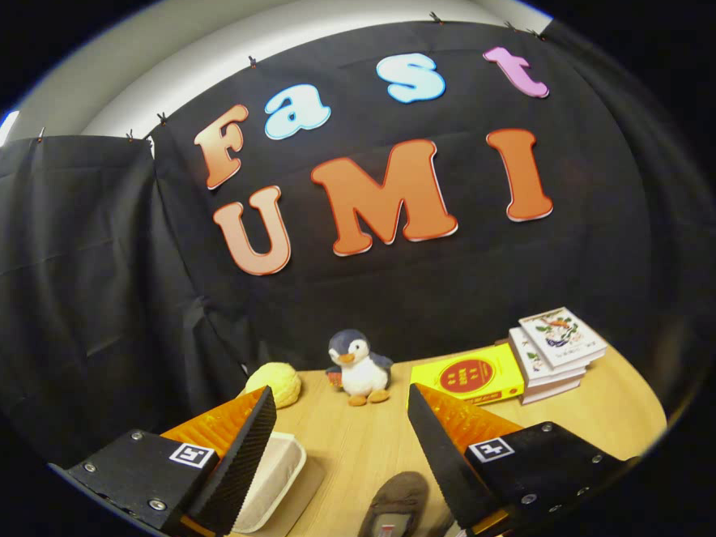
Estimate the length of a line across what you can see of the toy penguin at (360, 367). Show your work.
Physical size ≈ 13.8 cm
Opposite edges: (335, 365), (390, 371)
Apparent size = √((390 − 335)² + (371 − 365)²) = 55 px
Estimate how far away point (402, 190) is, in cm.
66.7
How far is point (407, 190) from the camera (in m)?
0.663
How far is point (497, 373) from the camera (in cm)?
46.6
